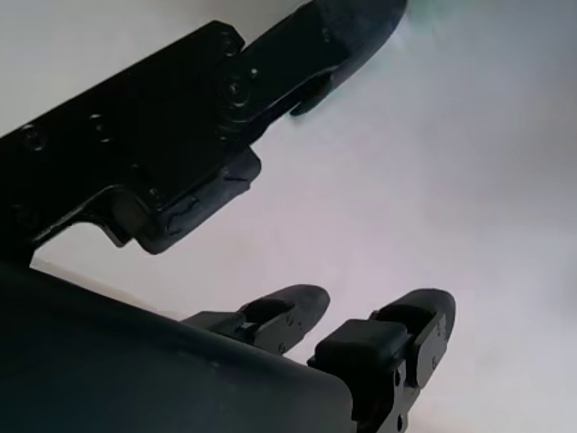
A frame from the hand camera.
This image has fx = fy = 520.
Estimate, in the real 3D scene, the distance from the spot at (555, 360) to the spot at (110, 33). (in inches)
About 13.9 inches apart.
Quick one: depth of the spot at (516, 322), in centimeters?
34.4 centimeters or so.
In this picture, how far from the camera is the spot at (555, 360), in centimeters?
About 36.0 centimeters.
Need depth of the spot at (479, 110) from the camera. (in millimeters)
That's 246 millimeters.
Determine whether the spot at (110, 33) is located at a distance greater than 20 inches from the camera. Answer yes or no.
no
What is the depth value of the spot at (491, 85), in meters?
About 0.235 meters from the camera.
